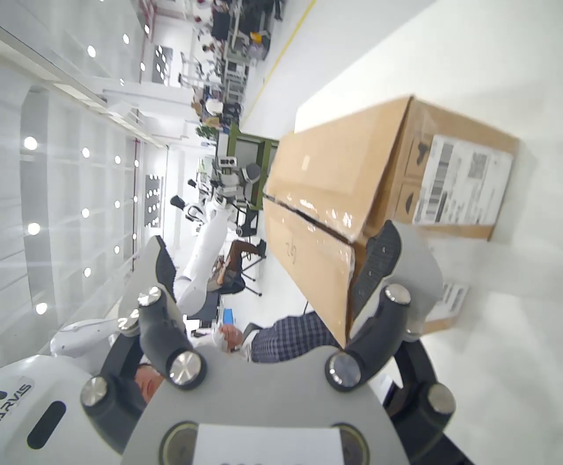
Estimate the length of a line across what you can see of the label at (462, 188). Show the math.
Physical size ≈ 7.5 cm
Edge pixels: (454, 225), (474, 143)
Apparent size = √((474 − 454)² + (225 − 143)²) = 84 px
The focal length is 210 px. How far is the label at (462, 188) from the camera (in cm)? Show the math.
Depth = focal length × physical size ÷ apparent size = 210 × 7.5 ÷ 84 = 18.8 cm
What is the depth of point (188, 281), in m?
0.628
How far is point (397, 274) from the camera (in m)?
0.076
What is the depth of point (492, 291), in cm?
21.3
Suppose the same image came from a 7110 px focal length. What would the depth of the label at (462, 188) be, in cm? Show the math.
Depth = focal length × physical size ÷ apparent size = 7110 × 7.5 ÷ 84 = 634.8 cm
